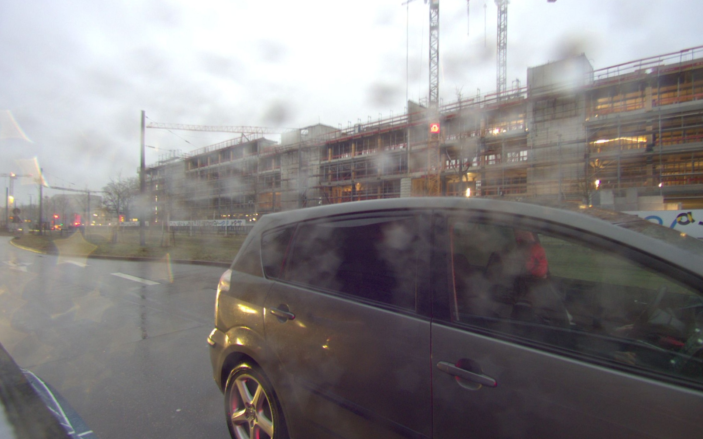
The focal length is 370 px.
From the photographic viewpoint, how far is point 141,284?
909 centimetres

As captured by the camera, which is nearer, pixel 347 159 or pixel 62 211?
pixel 62 211

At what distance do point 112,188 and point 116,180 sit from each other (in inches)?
26.7

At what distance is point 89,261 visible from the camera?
14618 millimetres

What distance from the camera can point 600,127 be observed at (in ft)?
120

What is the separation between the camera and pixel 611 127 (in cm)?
3917

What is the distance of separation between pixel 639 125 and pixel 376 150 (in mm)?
32263

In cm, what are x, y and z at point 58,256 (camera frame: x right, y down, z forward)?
(-1366, 169, 1702)

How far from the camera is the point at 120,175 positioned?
30.1m

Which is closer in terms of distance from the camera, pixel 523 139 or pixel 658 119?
pixel 658 119

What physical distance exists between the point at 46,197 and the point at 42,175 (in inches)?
248

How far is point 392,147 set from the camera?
182ft

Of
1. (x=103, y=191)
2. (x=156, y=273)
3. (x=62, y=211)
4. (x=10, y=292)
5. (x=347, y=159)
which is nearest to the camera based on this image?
(x=10, y=292)

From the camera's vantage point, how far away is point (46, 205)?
49.8 metres

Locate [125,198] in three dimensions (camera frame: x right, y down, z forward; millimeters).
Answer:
(-18879, -1718, 30567)

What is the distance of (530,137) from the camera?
42476 millimetres

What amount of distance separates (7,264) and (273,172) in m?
62.0

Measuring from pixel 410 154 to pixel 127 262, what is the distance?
4405cm

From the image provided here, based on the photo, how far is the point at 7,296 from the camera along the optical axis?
24.9ft

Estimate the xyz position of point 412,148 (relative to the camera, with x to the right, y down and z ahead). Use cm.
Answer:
(877, -992, 5272)

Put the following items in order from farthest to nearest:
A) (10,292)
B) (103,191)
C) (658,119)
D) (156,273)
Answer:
(658,119) → (103,191) → (156,273) → (10,292)

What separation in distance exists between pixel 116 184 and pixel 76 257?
16.0m

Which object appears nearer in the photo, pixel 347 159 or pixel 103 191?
pixel 103 191
